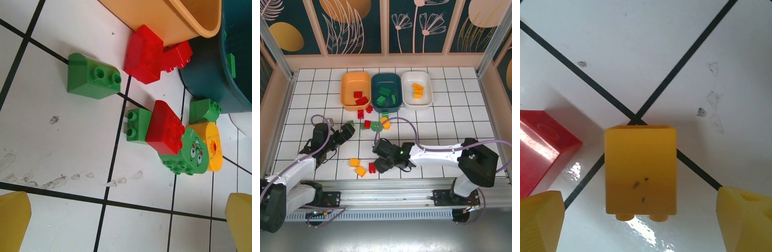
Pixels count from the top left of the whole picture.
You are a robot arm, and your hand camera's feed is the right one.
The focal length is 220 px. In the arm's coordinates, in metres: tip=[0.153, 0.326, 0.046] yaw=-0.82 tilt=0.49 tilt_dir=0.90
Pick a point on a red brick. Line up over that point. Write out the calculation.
Red brick: at (522, 151)
Spot straight below the gripper: (639, 196)
Offset right in the image ≈ -0.053 m
Offset up in the image ≈ 0.021 m
Image right, in the arm's axes = (cos(yaw), sin(yaw)) = (cos(-0.82), sin(-0.82)) = (0.682, -0.731)
Image up, in the arm's axes = (-sin(yaw), cos(yaw)) = (0.731, 0.682)
Move = offset right × image right + offset up × image up = -0.053 × (0.682, -0.731) + 0.021 × (0.731, 0.682) = (-0.021, 0.053) m
New position = tip + move = (0.153, 0.326) + (-0.021, 0.053) = (0.132, 0.379) m
Distance to move = √((-0.021)² + 0.053²) = 0.057 m
Lined up already (within 0.02 m)? 0.057 ≥ 0.02, so no
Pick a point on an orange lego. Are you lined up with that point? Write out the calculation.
Orange lego: at (639, 170)
Spot straight below the gripper: (639, 196)
Offset right in the image ≈ 0.000 m
Offset up in the image ≈ 0.011 m
Image right, in the arm's axes = (cos(yaw), sin(yaw)) = (cos(-0.82), sin(-0.82)) = (0.682, -0.731)
Image up, in the arm's axes = (-sin(yaw), cos(yaw)) = (0.731, 0.682)
Move = offset right × image right + offset up × image up = 0.000 × (0.682, -0.731) + 0.011 × (0.731, 0.682) = (0.008, 0.008) m
New position = tip + move = (0.153, 0.326) + (0.008, 0.008) = (0.161, 0.334) m
Distance to move = √(0.008² + 0.008²) = 0.011 m
Lined up (within 0.02 m)? 0.011 < 0.02, so yes
